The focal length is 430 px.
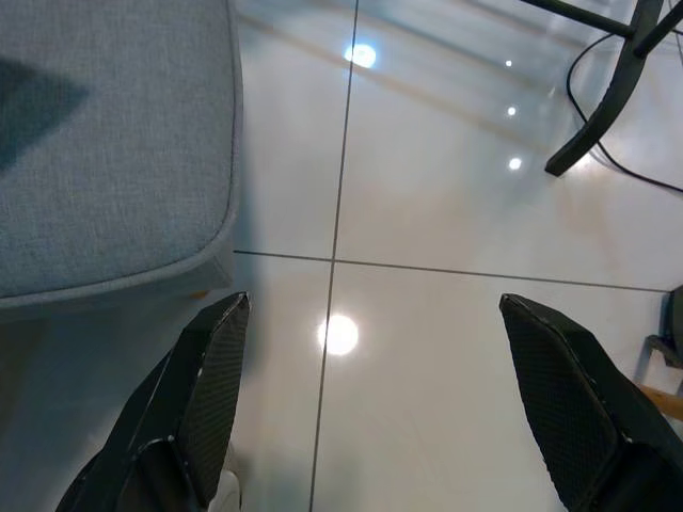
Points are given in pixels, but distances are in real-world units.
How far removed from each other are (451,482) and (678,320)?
378 mm

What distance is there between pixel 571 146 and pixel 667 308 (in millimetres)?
269

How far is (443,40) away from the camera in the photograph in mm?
780

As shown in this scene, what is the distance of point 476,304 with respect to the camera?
1.937 feet

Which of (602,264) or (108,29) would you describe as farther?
(602,264)

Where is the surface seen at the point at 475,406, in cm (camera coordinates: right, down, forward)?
(16.8, 19.7, 53.7)

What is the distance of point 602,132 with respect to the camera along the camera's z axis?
0.61m

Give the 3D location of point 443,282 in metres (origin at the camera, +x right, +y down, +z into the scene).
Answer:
(0.143, 0.045, 0.601)

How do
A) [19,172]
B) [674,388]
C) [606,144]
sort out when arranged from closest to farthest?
1. [19,172]
2. [674,388]
3. [606,144]

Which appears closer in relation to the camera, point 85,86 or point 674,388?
point 85,86

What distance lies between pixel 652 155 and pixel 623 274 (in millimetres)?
234

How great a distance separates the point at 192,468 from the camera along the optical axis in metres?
0.07

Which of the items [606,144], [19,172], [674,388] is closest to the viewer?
[19,172]

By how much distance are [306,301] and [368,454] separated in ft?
0.67

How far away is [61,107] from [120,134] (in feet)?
0.13

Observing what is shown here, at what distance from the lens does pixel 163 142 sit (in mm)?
248

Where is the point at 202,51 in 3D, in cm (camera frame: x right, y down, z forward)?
(-9.5, -13.5, 29.4)

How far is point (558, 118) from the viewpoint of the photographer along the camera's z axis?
73.3 centimetres

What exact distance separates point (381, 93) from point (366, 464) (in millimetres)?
557

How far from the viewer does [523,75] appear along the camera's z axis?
76.8 cm

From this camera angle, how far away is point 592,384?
7.4cm

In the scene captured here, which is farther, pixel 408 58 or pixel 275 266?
pixel 408 58

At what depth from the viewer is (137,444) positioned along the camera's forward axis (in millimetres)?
66
